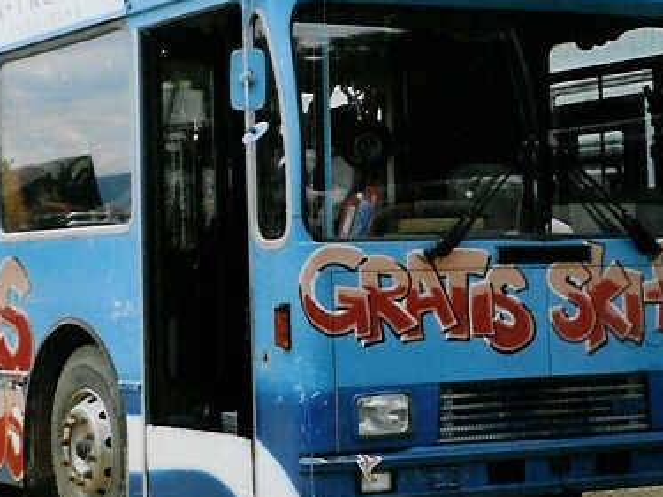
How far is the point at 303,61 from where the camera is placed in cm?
787

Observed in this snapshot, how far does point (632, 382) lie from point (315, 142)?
185 centimetres

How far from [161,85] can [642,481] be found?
2925mm

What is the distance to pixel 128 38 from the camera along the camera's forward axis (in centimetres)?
928

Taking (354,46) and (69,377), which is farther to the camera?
(69,377)

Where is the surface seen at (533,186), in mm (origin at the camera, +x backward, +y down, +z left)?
(-8313, -272, -883)

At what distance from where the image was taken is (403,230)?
7.95 meters

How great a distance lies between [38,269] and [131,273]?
1.16 m

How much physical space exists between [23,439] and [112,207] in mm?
1605

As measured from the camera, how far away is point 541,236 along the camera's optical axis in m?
8.28

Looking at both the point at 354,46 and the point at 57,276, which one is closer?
the point at 354,46

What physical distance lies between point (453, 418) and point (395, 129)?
124 centimetres

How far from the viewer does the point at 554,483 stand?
809 cm

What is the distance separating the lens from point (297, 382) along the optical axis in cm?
773

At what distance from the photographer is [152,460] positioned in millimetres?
8944

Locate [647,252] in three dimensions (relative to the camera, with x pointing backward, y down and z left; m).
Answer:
(-8.53, 0.01, -1.42)

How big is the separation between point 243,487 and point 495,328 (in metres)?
1.28

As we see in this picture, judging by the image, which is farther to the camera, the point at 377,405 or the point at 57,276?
the point at 57,276

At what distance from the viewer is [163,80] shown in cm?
910

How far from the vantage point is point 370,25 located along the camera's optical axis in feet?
26.5

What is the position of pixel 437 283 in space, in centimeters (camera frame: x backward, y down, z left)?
(-796, 15, -44)
